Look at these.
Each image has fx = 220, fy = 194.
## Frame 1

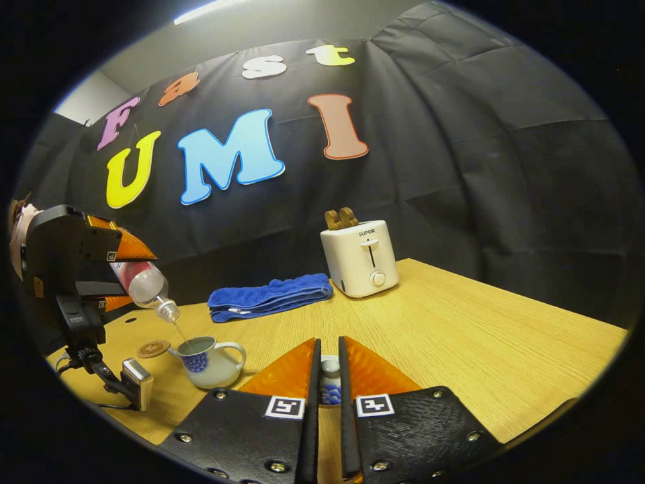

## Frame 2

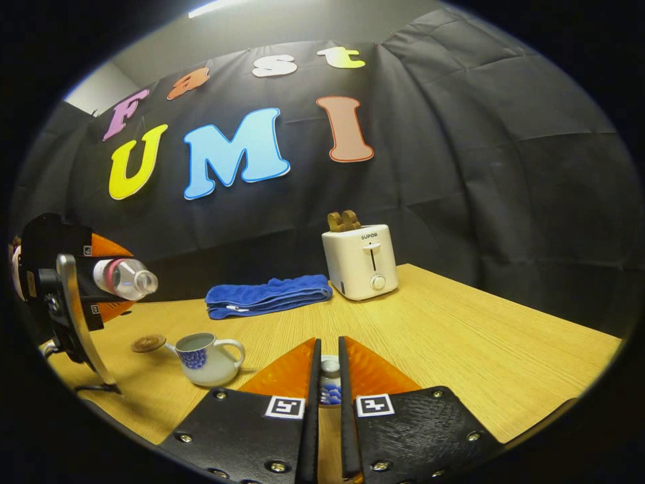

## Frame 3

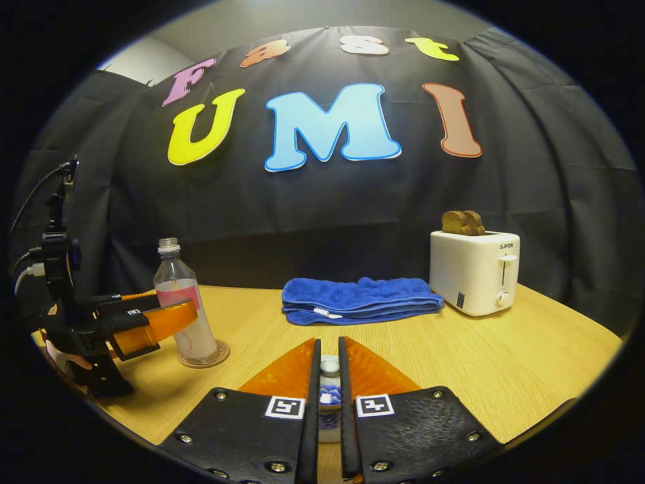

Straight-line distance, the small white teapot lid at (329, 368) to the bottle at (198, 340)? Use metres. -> 0.217
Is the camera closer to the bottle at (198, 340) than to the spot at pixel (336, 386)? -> no
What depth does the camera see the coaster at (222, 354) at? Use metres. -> 0.254
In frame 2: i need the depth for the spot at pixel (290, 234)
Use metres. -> 0.647
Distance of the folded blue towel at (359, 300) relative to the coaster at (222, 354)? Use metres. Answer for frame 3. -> 0.280
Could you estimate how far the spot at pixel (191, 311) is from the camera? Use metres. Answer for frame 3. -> 0.209
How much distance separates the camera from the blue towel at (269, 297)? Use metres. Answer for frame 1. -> 0.488
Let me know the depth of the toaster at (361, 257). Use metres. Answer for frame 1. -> 0.428
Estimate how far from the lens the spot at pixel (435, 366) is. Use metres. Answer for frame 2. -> 0.175
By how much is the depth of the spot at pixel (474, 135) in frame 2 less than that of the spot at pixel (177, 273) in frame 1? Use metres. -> 0.135
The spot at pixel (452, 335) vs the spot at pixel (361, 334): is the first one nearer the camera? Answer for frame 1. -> yes
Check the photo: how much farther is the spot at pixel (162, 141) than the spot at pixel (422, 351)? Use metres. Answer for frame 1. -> 0.358
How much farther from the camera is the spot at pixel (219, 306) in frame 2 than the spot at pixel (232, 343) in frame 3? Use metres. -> 0.183
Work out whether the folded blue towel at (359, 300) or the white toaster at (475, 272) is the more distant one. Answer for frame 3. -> folded blue towel
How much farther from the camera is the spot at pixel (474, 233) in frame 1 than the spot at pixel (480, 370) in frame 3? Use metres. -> 0.378
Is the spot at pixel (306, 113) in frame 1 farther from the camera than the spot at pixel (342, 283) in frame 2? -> yes
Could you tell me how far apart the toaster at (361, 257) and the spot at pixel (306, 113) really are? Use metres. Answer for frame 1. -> 0.607
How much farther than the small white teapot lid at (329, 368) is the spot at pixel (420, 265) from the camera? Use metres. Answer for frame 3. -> 0.425
